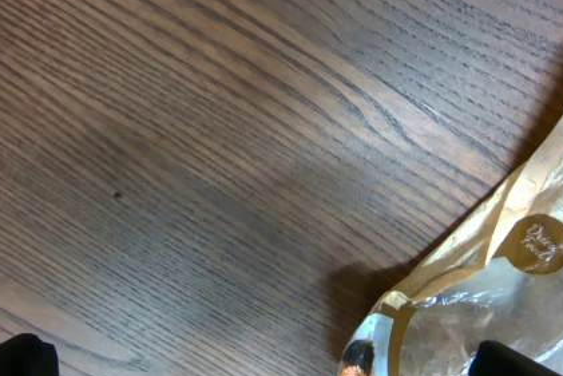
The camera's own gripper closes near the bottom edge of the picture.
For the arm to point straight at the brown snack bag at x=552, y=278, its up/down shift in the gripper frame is 2.1 cm down.
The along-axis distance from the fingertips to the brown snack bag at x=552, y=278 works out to 6.1 cm.
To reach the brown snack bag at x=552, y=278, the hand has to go right.
